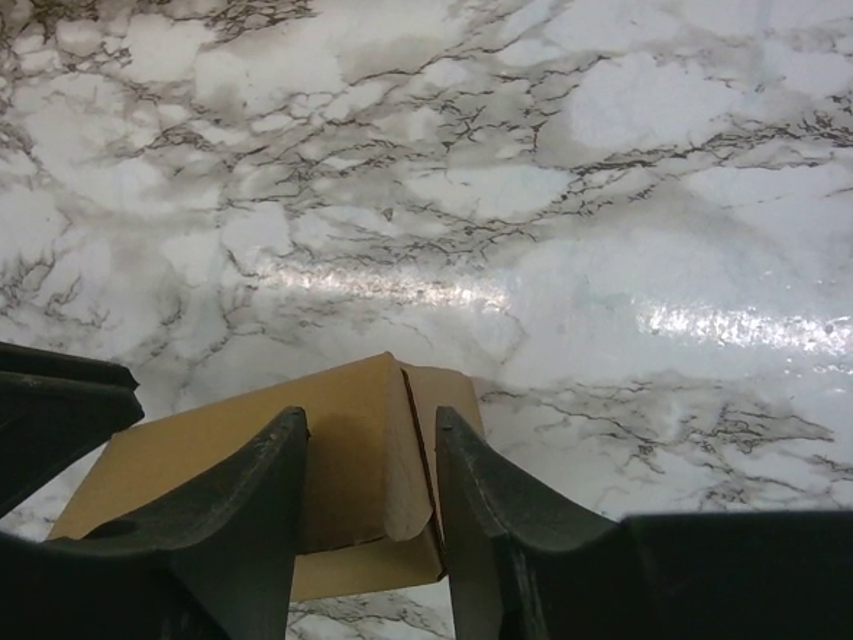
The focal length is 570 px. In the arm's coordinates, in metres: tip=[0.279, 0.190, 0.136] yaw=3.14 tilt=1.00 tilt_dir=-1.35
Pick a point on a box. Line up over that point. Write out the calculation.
Box: pixel (368, 524)
Going straight down, the gripper lands at: (373, 420)
Offset right in the picture ≈ 0.005 m
Offset up in the picture ≈ -0.024 m
Picture right, in the arm's axes = (cos(yaw), sin(yaw)) = (cos(3.14), sin(3.14)) = (-1.000, 0.002)
Picture up, in the arm's axes = (-sin(yaw), cos(yaw)) = (-0.002, -1.000)
Move = offset right × picture right + offset up × picture up = 0.005 × (-1.000, 0.002) + (-0.024) × (-0.002, -1.000) = (-0.005, 0.024) m
Target = tip + move = (0.279, 0.190) + (-0.005, 0.024) = (0.274, 0.214) m
Length of the move = √((-0.005)² + 0.024²) = 0.025 m
Lined up already (within 0.02 m)? 0.025 ≥ 0.02, so no
